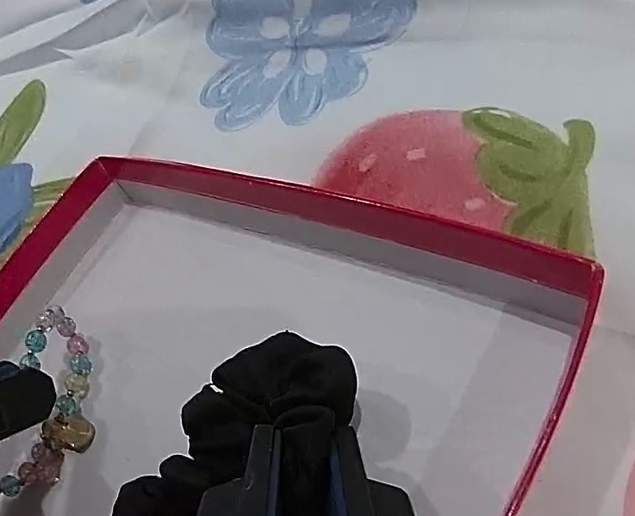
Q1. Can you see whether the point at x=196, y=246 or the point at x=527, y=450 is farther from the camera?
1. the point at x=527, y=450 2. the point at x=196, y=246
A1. 2.

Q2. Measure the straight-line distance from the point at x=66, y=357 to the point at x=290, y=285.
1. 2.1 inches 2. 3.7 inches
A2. 2.

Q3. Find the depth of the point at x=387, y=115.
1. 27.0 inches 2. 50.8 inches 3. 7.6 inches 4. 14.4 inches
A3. 3.

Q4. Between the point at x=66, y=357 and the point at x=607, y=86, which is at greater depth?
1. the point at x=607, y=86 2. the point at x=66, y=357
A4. 2.

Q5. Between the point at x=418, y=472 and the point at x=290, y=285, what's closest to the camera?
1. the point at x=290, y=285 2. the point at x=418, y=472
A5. 2.

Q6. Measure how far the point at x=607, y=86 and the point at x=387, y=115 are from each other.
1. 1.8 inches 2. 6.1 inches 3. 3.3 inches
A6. 3.

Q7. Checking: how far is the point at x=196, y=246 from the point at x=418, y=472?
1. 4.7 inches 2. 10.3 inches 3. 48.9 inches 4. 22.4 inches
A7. 1.

